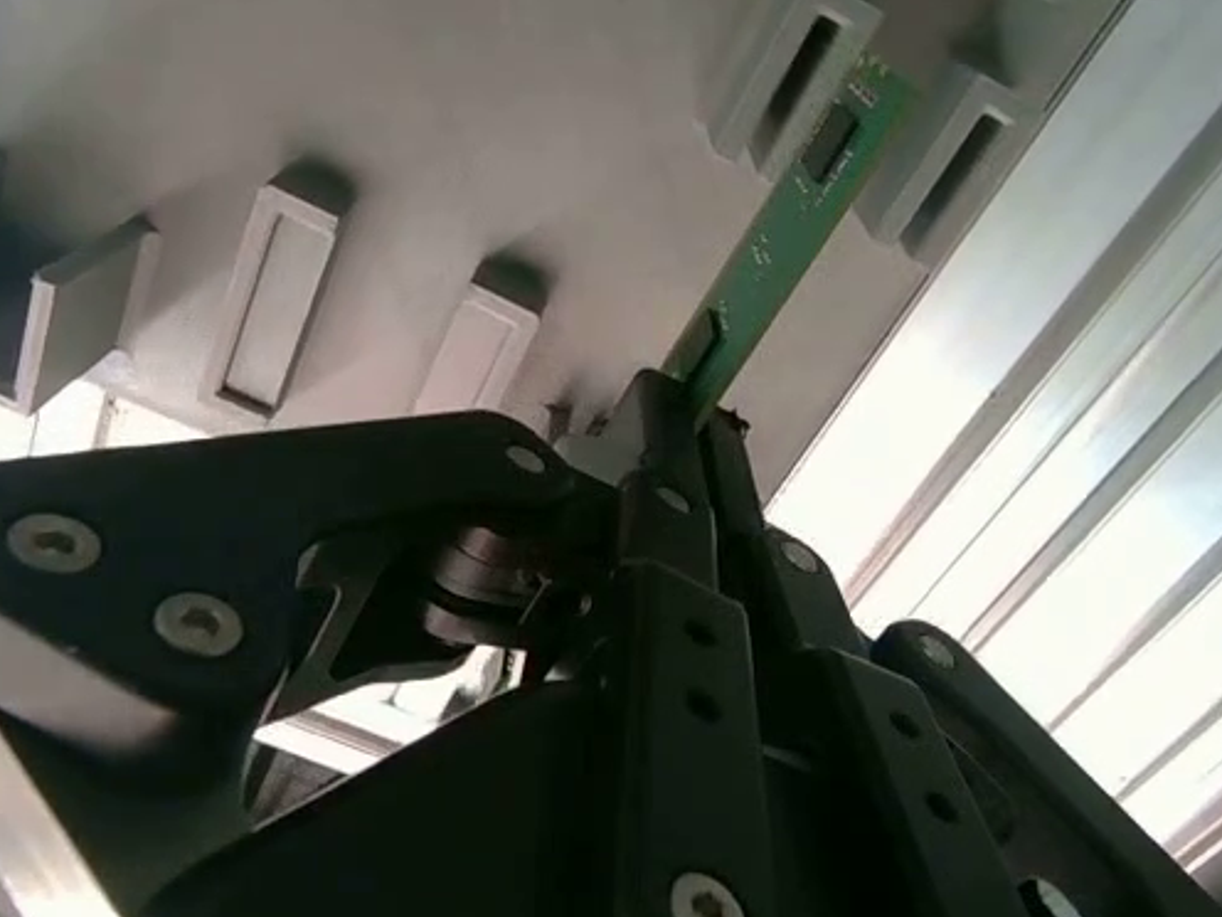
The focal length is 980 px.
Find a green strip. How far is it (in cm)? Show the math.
Location: (769, 262)
Edges: (685, 385), (895, 74)
Size in the image = √((895 - 685)² + (385 - 74)²) = 375 px
Real size ≈ 5.8 cm
Depth = focal length × real size / size in the image = 980 × 5.8 / 375 = 15.2 cm
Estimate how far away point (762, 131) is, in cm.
18.7
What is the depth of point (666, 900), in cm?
6.4
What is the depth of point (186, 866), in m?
0.07
